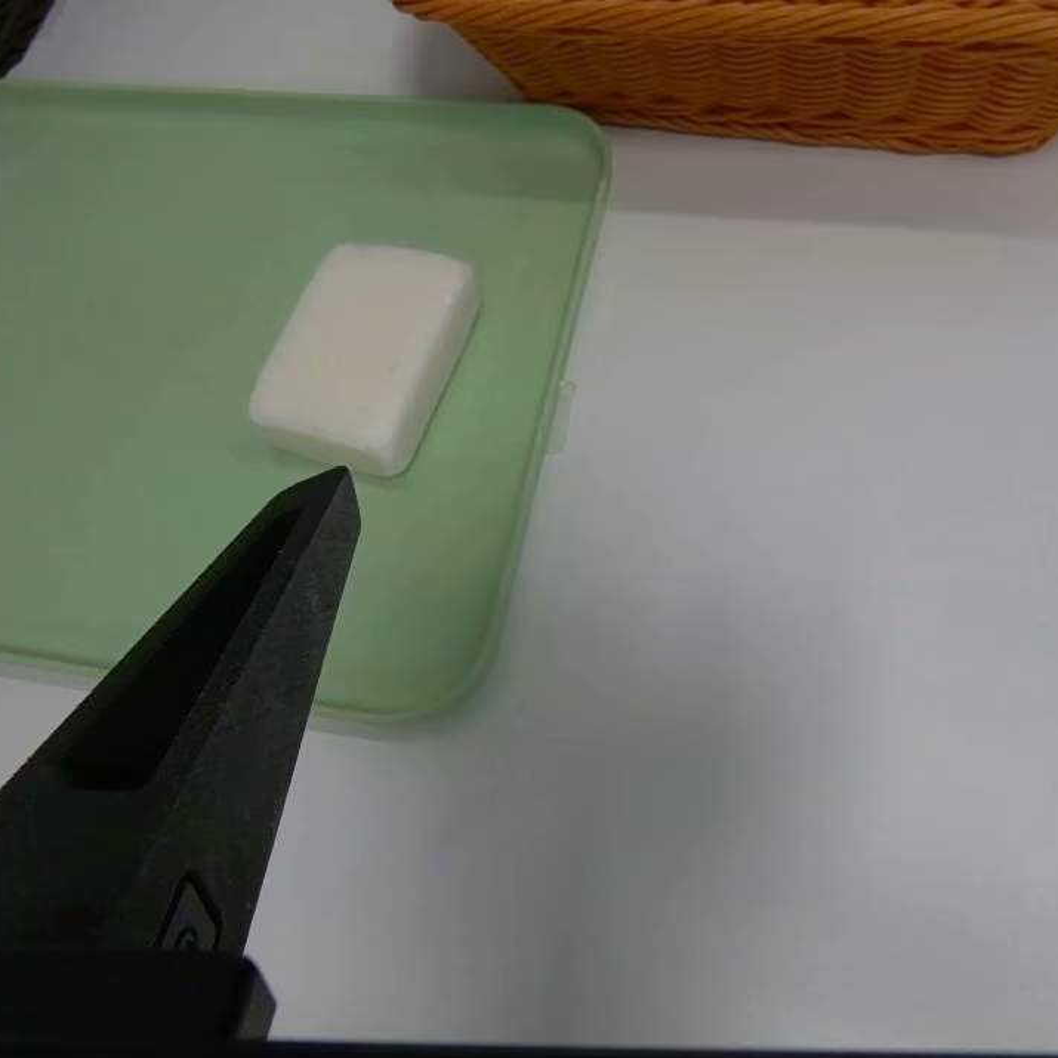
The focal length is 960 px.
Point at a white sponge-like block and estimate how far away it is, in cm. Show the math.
Pixel: (363, 360)
Edges: (316, 459), (412, 249)
Apparent span = √((412 − 316)² + (459 − 249)²) = 231 px
Actual span ≈ 8.7 cm
Distance = focal length × actual span / apparent span = 960 × 8.7 / 231 = 36.2 cm
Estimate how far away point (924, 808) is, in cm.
28.9
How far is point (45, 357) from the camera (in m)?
0.394
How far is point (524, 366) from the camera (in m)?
0.367
